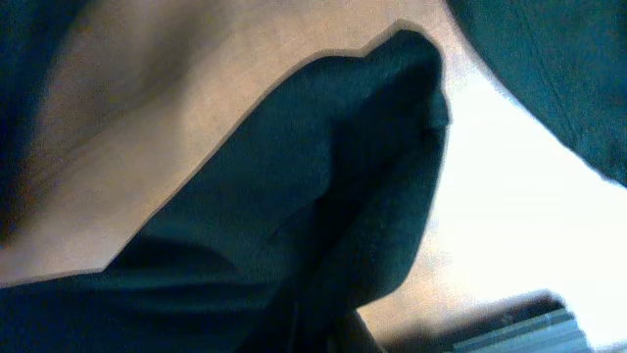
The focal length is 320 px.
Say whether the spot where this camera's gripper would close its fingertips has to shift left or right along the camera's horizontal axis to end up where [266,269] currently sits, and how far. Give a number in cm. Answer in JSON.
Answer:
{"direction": "left", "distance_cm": 3.9}

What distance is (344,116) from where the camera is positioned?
0.26 metres

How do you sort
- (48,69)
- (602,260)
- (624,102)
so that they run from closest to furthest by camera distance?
1. (624,102)
2. (602,260)
3. (48,69)

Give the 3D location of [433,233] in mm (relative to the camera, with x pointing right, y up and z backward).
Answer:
(105, -50, -272)

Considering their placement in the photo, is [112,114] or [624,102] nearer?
[624,102]

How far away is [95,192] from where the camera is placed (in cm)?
31.1

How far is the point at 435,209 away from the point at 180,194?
0.23 metres

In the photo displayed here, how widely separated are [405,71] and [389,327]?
0.767ft

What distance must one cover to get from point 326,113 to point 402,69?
6.6 centimetres

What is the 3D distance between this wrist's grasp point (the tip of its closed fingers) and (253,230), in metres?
0.20

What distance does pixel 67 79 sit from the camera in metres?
0.28

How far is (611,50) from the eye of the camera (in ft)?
0.67

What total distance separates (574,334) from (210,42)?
0.39 m

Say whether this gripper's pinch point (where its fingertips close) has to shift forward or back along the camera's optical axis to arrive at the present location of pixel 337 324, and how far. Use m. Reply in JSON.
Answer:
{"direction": "back", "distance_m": 0.032}

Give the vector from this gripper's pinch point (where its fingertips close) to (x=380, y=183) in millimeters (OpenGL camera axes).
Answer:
(58, 28, -167)

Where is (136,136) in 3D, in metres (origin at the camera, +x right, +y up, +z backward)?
(-0.159, 0.035, -0.289)

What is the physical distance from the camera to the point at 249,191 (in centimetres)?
28.5

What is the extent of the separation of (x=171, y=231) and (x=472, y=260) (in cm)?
27.4

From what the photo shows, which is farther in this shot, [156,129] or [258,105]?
[156,129]

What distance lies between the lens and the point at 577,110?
0.22 m

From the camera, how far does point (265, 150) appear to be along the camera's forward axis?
0.894ft

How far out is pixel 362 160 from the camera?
0.27 meters

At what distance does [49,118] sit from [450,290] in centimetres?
40.3

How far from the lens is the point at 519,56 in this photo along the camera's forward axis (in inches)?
8.64

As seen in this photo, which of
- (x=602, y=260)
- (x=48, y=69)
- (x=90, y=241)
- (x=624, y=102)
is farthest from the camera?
(x=90, y=241)

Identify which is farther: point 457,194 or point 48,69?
point 48,69

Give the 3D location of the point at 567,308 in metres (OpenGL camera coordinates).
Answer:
(0.221, -0.114, -0.271)
